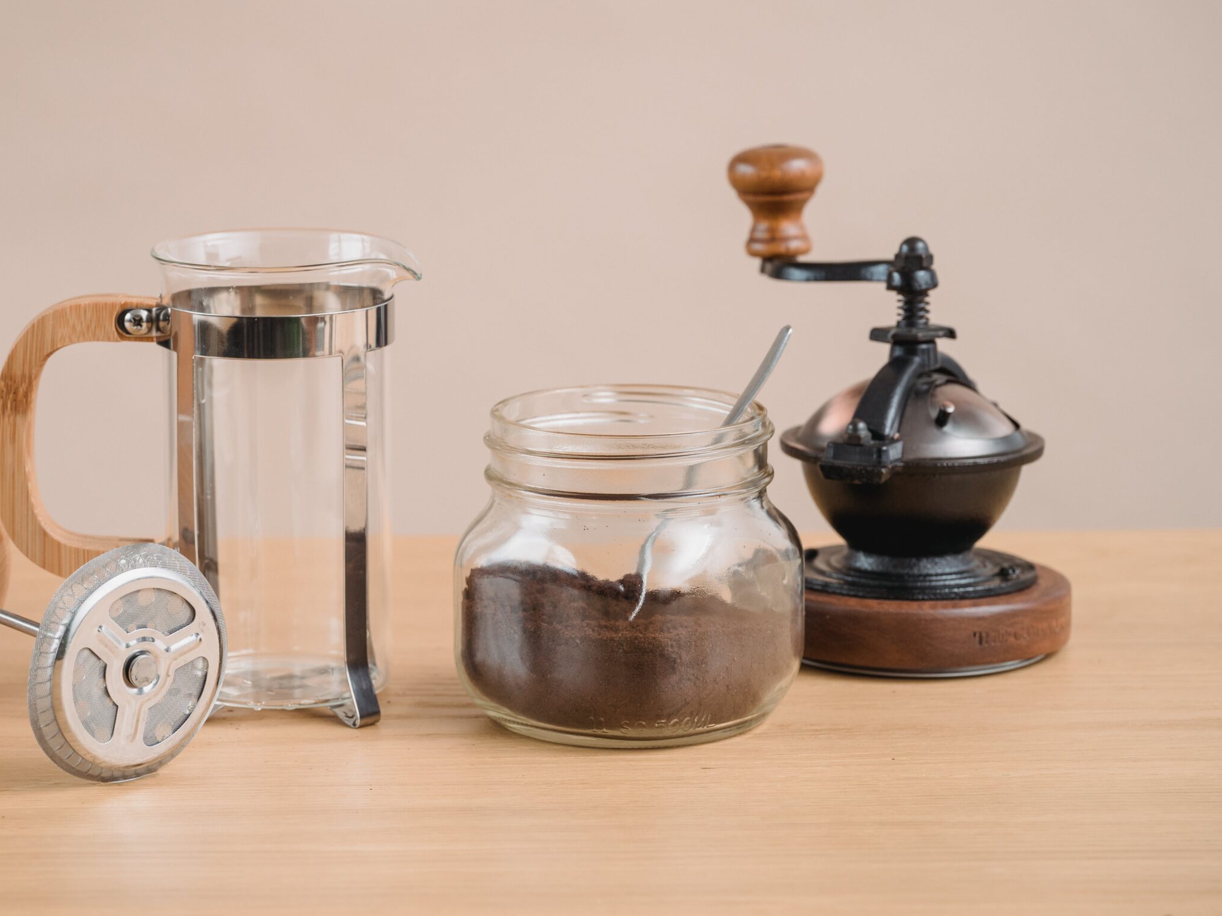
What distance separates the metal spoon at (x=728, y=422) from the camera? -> 69.3 centimetres
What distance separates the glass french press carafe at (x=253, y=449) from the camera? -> 69.6 centimetres
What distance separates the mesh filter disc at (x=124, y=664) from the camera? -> 62.6 centimetres
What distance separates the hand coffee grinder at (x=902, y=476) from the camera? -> 72.2 centimetres
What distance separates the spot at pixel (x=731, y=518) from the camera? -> 67.7 centimetres
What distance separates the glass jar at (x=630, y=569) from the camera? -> 66.4 centimetres
